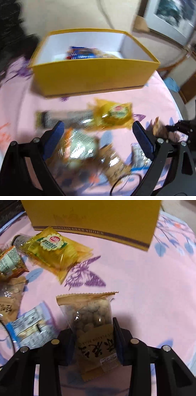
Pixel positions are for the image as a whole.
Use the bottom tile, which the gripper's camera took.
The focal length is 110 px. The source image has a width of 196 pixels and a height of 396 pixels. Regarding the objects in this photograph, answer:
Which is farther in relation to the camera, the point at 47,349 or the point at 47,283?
the point at 47,283

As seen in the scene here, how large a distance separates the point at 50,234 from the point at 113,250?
114 millimetres

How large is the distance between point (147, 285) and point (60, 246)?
142mm

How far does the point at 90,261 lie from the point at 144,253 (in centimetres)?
10.0

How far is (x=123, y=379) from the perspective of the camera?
0.102 metres

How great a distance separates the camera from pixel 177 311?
0.129 metres

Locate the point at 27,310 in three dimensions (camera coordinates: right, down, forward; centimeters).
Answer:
(-11.1, 2.2, 14.5)

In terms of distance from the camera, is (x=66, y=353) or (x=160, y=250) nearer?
(x=66, y=353)

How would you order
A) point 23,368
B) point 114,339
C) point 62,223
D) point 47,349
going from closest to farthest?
point 23,368 → point 47,349 → point 114,339 → point 62,223

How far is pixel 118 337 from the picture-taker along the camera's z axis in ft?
0.280

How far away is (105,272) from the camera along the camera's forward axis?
16.4 cm

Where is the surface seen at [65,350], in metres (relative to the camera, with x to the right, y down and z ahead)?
(-0.024, 0.040, 0.073)

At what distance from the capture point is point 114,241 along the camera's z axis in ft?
0.629

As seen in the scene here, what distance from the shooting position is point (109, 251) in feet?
0.595

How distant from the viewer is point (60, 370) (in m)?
0.111

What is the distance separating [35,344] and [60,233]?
0.242m

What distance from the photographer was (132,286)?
15.1cm
